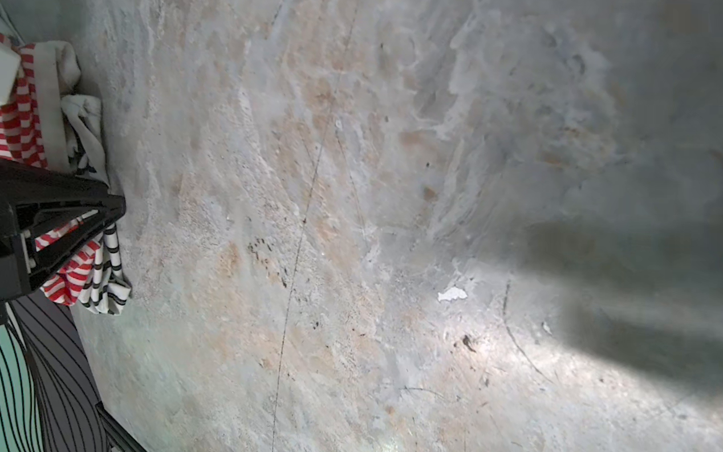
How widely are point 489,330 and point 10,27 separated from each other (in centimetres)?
42.8

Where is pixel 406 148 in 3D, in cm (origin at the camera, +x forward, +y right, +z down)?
(12.7, 1.5, -2.3)

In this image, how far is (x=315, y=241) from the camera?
0.550ft

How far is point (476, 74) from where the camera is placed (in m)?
0.107

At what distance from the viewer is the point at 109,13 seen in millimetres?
242

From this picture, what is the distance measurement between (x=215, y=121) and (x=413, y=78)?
0.116 meters

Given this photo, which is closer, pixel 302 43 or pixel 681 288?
pixel 681 288

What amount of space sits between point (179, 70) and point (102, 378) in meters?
0.475

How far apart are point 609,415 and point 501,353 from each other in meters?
0.033

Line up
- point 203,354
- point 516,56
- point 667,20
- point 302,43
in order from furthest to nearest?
point 203,354, point 302,43, point 516,56, point 667,20

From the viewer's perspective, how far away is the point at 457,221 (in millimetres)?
120

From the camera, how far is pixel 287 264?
0.185 metres

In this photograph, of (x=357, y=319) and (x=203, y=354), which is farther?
(x=203, y=354)

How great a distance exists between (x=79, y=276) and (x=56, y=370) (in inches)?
12.95

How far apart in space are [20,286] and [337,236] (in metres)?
0.214

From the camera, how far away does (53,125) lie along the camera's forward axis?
0.294 m

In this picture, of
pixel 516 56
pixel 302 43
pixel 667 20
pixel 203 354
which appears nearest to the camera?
pixel 667 20

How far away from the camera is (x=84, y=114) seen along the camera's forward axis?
0.289 m

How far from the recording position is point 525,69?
9.8 cm

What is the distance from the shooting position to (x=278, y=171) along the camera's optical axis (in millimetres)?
174

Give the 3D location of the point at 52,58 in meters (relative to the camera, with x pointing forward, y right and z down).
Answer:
(0.288, -0.210, -0.105)

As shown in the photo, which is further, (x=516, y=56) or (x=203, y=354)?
(x=203, y=354)

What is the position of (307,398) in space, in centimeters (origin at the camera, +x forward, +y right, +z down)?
(20.1, -2.8, 8.7)
